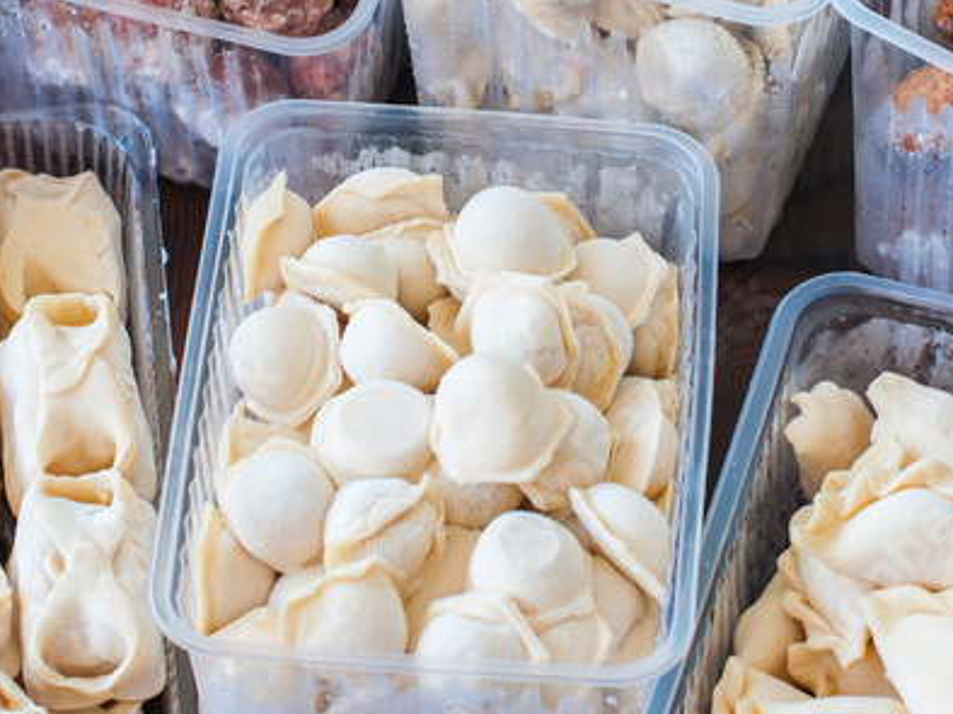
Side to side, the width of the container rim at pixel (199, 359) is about 0.150 metres.
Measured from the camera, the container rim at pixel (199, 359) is 0.652 metres away.
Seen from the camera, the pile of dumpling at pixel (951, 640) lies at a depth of 0.602 metres.
